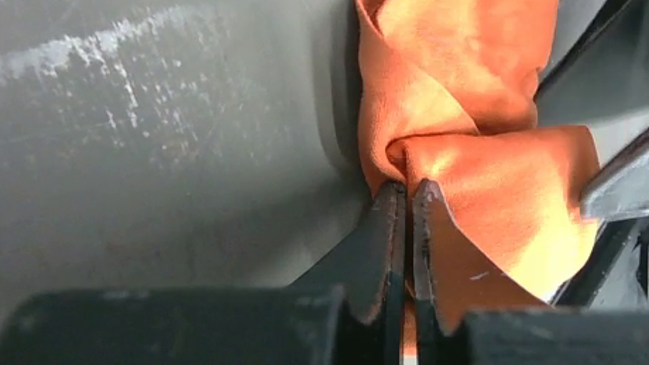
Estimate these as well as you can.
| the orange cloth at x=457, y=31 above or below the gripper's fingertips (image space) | Above |
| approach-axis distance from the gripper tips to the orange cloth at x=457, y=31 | 1.7 inches |
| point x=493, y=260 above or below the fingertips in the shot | Below |
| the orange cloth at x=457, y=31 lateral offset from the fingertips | Right 0.5 inches |
